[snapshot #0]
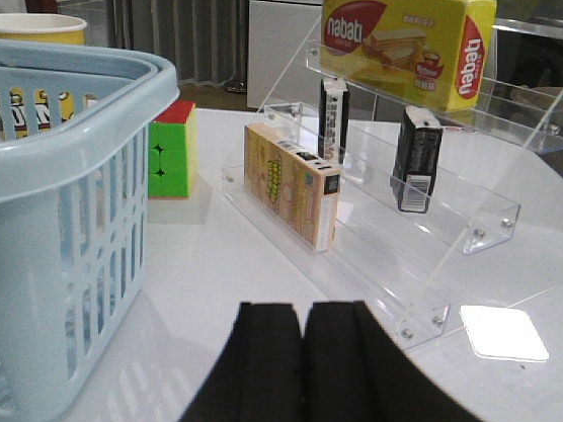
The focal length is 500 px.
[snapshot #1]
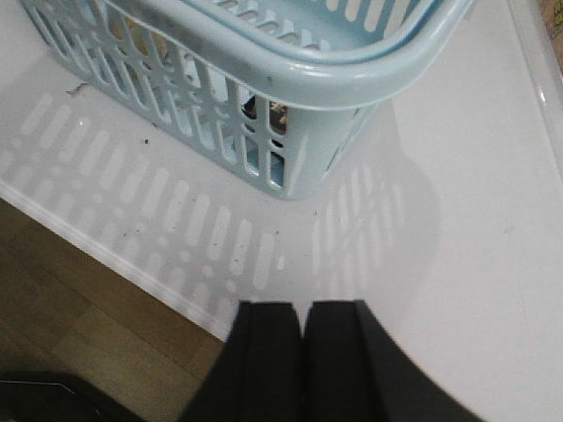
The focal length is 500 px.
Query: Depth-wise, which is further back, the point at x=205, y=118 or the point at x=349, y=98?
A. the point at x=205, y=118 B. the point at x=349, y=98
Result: A. the point at x=205, y=118
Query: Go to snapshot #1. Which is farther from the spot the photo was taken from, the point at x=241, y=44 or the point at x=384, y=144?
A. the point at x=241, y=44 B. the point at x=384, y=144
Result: B. the point at x=384, y=144
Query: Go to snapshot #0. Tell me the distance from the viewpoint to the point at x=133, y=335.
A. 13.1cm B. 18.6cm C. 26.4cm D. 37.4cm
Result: D. 37.4cm
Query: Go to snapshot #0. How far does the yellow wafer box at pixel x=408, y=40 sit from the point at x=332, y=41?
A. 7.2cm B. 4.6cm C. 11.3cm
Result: C. 11.3cm
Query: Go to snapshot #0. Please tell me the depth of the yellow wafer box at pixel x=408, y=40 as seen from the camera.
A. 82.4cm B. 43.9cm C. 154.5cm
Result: B. 43.9cm
